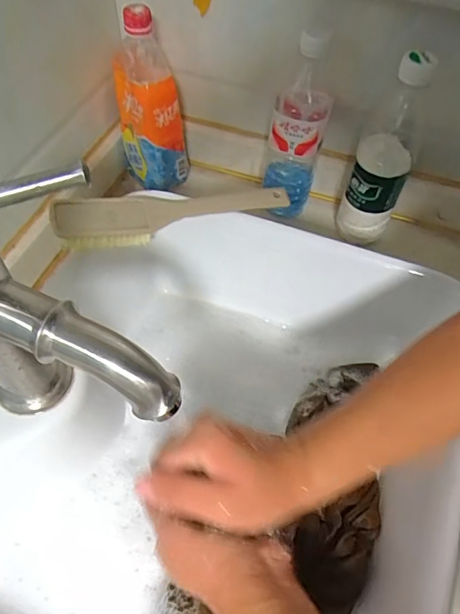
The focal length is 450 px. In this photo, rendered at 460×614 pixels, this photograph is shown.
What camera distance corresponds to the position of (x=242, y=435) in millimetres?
278

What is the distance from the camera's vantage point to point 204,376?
453 mm

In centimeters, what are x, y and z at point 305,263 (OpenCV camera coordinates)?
(7.5, -4.3, 45.5)

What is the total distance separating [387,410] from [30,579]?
12.34 inches

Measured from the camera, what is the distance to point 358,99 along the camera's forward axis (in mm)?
542

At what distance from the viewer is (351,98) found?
545 millimetres

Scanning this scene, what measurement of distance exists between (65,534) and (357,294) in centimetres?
34.7

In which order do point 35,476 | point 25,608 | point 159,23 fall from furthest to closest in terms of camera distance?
point 159,23 → point 35,476 → point 25,608

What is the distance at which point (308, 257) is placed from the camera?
451mm

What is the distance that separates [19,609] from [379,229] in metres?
0.551

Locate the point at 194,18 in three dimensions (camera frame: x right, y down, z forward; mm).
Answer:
(-41, -331, 536)

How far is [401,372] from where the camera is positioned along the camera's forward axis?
29.8 cm

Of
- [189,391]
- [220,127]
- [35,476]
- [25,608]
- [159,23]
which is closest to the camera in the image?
[25,608]

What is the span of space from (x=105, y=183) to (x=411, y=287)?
0.420 m

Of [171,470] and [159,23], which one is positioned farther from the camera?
[159,23]

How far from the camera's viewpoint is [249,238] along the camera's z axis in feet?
1.517

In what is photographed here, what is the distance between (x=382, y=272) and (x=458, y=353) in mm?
166

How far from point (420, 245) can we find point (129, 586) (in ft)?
1.744

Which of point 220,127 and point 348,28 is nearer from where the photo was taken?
point 348,28

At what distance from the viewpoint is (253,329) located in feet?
1.621

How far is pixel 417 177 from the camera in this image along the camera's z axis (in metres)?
0.609

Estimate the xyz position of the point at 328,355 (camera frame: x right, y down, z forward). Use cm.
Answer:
(10.2, 5.1, 47.1)

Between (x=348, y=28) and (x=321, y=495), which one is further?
(x=348, y=28)
